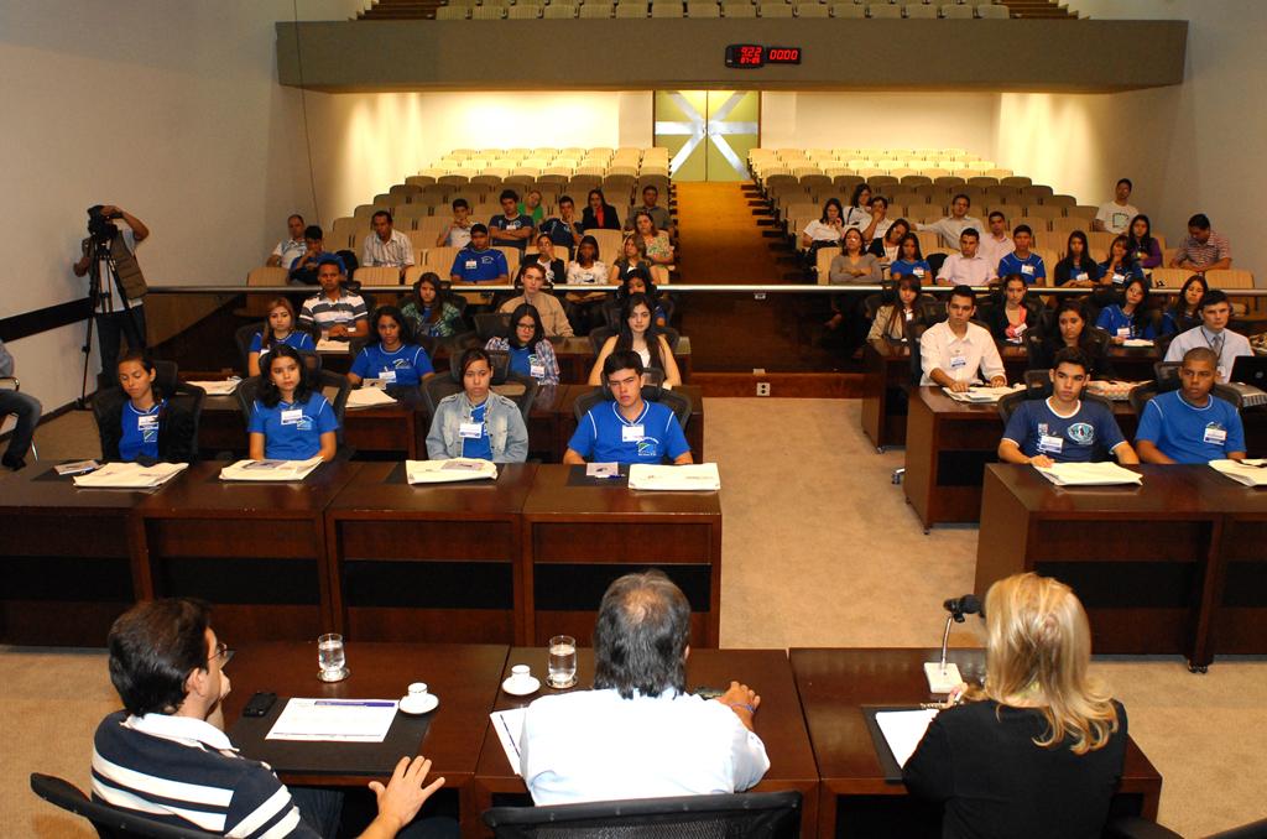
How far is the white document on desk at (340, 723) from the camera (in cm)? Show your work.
Opposite edges: (277, 718), (394, 720)
Actual span ≈ 29.7 cm
Span in pixels = sqrt((394 - 277)^2 + (720 - 718)^2) = 117 px
Focal length ≈ 1060 px
Depth = focal length * actual span / span in pixels = 1060 * 29.7 / 117 = 269.1 cm
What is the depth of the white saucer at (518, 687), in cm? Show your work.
Opposite edges: (501, 686), (541, 687)
Actual span ≈ 10.6 cm
Span in pixels = sqrt((541 - 501)^2 + (687 - 686)^2) = 40 px
Depth = focal length * actual span / span in pixels = 1060 * 10.6 / 40 = 280.9 cm
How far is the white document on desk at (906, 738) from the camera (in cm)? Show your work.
Opposite edges: (875, 713), (938, 713)
Actual span ≈ 15.7 cm
Span in pixels = 938 - 875 = 63 px
Depth = focal length * actual span / span in pixels = 1060 * 15.7 / 63 = 264.2 cm
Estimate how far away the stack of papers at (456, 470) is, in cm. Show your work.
Opposite edges: (405, 473), (497, 468)
Actual span ≈ 38.9 cm
Span in pixels = sqrt((497 - 405)^2 + (473 - 468)^2) = 92 px
Depth = focal length * actual span / span in pixels = 1060 * 38.9 / 92 = 448.2 cm
